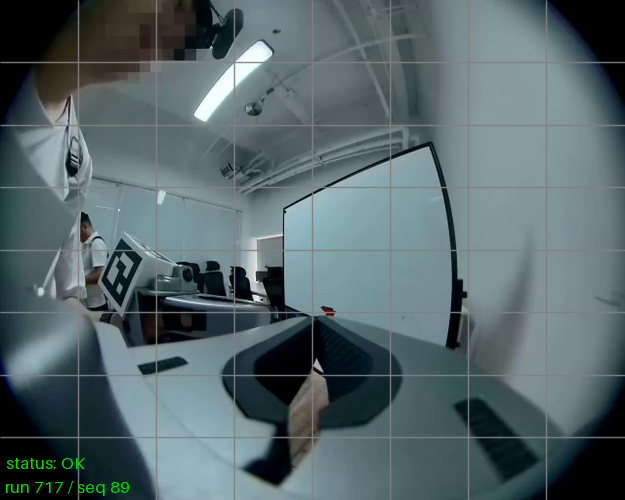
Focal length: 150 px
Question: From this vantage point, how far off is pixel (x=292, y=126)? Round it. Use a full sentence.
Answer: Relative to the camera, pixel (x=292, y=126) sits at a depth of 2.0 m.

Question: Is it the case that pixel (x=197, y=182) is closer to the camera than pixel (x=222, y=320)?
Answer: No

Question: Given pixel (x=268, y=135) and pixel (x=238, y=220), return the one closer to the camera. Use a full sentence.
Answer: Of pixel (x=238, y=220) and pixel (x=268, y=135), the one nearer the lens is pixel (x=268, y=135).

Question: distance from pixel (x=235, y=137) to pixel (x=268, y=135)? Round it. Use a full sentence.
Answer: The estimated distance from pixel (x=268, y=135) to pixel (x=235, y=137) is 0.6 m.

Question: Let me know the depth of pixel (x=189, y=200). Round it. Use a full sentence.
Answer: The camera's distance to pixel (x=189, y=200) comes out to 2.2 m.

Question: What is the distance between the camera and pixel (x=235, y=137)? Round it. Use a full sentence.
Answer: The distance from the camera to pixel (x=235, y=137) is 2.1 m.

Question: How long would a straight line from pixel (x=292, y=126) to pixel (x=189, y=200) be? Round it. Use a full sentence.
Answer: The actual distance between pixel (x=292, y=126) and pixel (x=189, y=200) is close to 2.2 m.

